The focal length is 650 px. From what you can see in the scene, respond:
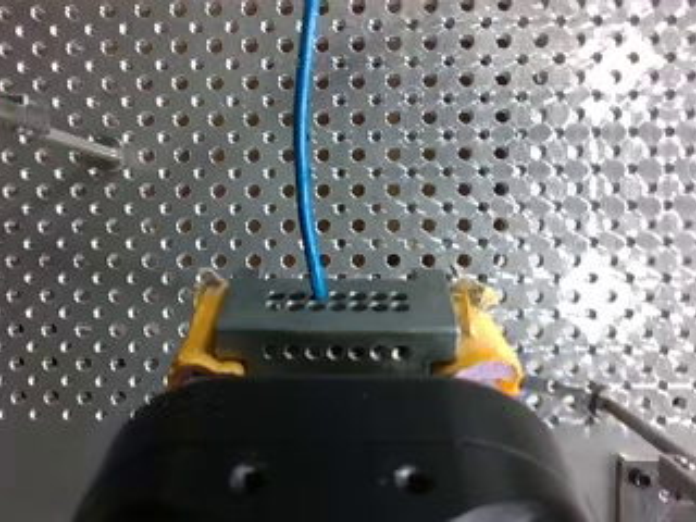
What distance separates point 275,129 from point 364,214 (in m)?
0.070

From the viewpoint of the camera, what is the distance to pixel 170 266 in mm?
376

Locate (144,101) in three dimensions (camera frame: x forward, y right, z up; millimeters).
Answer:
(372, -116, 91)

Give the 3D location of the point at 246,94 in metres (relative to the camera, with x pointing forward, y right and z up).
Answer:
(0.371, -0.058, 0.095)

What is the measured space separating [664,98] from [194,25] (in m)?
0.266

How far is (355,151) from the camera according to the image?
0.374 meters

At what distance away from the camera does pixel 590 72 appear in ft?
1.208

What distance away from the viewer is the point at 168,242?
0.378m

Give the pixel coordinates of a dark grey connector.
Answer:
(333, 322)

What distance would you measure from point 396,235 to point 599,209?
4.49 inches

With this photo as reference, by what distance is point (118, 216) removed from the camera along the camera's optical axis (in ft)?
1.229

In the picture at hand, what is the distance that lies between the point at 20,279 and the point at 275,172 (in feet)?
0.528

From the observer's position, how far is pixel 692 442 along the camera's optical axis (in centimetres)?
37.2

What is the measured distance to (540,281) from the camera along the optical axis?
0.371 meters

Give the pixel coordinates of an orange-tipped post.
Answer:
[7,107]

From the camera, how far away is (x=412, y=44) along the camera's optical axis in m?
0.368

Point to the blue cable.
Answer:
(303,140)
